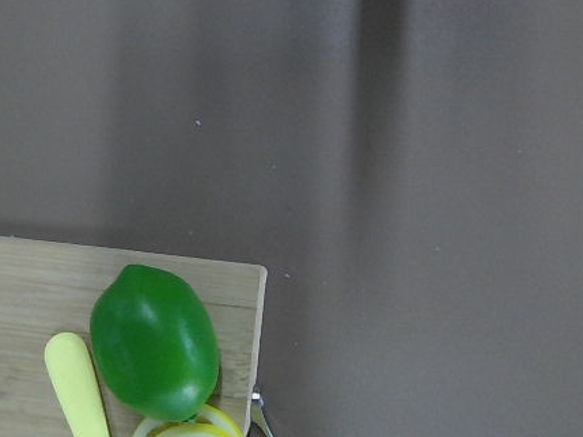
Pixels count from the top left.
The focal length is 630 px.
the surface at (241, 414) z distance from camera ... 12.0 in.
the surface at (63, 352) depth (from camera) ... 12.1 in.
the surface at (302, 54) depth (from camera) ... 12.7 in.
